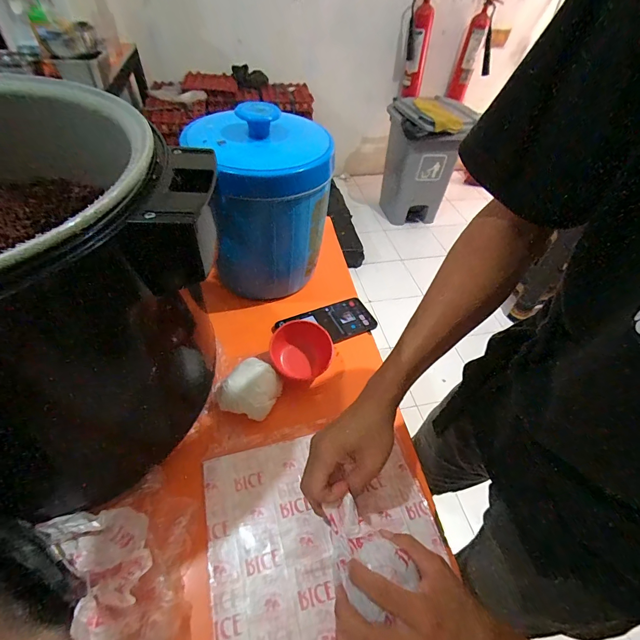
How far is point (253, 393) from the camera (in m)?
0.46
